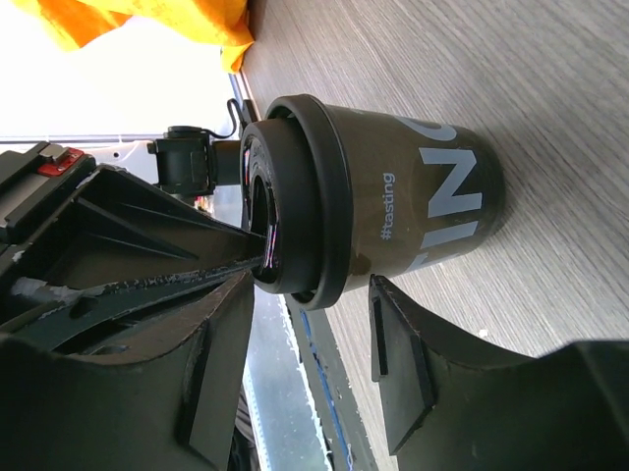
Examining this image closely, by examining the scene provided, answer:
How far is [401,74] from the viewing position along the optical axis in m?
0.241

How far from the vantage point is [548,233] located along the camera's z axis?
0.532 ft

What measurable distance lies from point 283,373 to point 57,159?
1.546 ft

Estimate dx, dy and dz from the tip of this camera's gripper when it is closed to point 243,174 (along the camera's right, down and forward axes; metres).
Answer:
(-0.032, -0.047, 0.035)

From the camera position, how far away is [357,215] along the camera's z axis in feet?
0.448

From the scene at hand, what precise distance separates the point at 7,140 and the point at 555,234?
883 mm

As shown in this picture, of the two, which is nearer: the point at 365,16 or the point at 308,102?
the point at 308,102

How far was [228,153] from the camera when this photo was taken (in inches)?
20.04

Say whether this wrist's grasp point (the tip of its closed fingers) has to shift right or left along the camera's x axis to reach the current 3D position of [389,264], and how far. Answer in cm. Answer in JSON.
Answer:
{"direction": "right", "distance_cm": 3.3}

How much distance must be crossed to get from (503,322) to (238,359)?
0.450 ft

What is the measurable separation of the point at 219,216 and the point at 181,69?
1.064ft

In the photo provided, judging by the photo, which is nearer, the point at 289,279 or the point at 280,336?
the point at 289,279

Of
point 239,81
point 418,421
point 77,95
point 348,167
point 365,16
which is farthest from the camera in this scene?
point 77,95

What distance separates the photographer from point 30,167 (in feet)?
0.459

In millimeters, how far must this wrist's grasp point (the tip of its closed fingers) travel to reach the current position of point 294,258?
15

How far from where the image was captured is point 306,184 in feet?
0.439

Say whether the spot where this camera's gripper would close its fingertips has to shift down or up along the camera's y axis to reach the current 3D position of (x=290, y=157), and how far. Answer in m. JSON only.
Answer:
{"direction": "up", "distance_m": 0.045}

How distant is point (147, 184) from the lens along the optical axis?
166 mm

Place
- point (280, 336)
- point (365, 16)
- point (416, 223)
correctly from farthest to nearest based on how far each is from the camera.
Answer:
point (280, 336) → point (365, 16) → point (416, 223)

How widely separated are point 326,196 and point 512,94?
10.6 cm

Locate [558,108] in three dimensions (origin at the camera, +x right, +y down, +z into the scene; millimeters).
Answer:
(97, -51, 152)

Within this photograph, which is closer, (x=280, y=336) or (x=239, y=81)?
(x=280, y=336)

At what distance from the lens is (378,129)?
5.88 inches

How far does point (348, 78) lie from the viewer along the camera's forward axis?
303mm

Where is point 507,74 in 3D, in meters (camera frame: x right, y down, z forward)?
(0.086, -0.073, 0.172)

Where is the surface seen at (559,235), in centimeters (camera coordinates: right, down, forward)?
(10.1, 0.0, 15.8)

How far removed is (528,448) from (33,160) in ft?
0.554
